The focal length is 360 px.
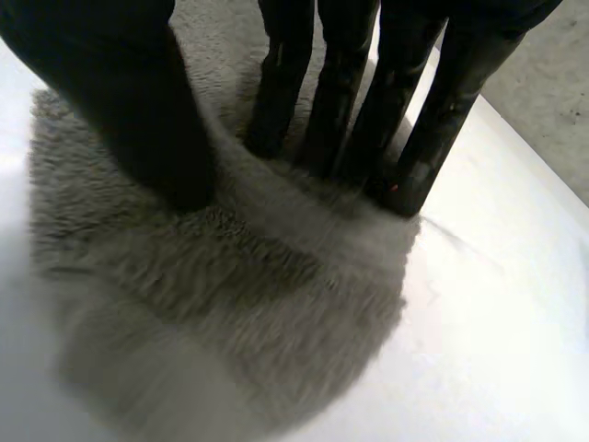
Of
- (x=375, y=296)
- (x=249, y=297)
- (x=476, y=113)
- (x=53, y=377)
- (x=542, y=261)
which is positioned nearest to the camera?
(x=53, y=377)

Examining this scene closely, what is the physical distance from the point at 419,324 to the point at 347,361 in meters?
0.053

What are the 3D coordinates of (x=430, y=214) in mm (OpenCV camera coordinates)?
(93, -3, 243)

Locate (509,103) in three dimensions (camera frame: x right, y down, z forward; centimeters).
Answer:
(38.0, -19.9, 62.6)

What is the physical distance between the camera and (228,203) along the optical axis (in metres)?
0.145

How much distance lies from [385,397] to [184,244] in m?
0.093

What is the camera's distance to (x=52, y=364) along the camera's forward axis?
3.54 inches

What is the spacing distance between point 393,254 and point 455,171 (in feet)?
0.552

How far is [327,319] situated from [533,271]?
0.745 feet

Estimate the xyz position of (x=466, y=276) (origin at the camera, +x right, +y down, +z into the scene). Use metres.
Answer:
(0.107, 0.036, 0.222)

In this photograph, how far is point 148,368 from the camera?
0.328 feet

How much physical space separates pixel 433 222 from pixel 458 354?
0.300ft

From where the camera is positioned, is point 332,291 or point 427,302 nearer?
point 332,291

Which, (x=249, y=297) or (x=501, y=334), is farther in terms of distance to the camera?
(x=501, y=334)

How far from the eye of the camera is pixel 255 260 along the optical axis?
0.453 feet

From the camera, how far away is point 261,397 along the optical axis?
0.112m

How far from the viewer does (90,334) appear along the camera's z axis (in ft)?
0.320

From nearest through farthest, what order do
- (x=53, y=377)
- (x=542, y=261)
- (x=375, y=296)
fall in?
1. (x=53, y=377)
2. (x=375, y=296)
3. (x=542, y=261)

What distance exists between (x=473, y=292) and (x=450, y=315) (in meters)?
0.037

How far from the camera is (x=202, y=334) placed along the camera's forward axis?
0.371 feet

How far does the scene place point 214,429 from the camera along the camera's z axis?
0.326ft

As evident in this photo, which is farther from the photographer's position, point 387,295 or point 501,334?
point 501,334

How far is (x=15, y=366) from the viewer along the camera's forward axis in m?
0.085
